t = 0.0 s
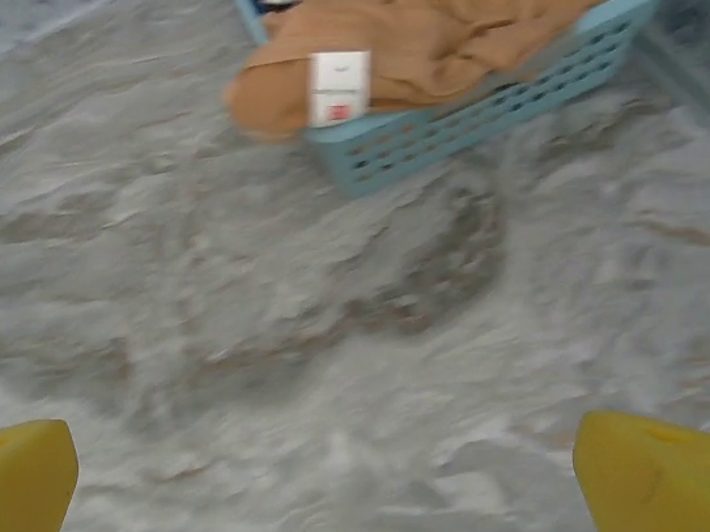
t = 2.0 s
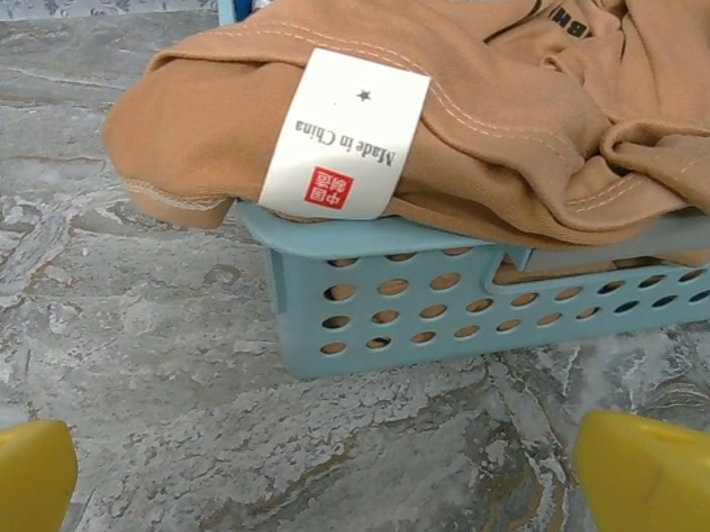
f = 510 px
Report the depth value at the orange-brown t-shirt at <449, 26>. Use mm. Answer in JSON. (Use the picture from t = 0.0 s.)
{"value_mm": 255}
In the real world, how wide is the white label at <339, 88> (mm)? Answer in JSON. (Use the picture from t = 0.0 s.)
{"value_mm": 28}
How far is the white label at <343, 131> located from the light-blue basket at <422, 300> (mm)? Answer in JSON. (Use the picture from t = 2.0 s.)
{"value_mm": 63}
